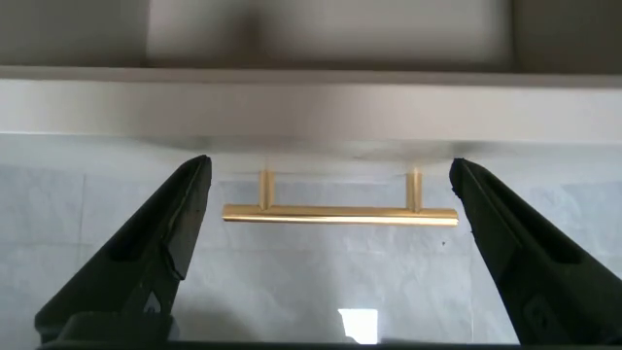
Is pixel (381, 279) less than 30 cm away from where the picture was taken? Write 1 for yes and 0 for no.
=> 0
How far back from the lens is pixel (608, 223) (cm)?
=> 60.2
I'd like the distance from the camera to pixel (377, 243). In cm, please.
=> 60.9
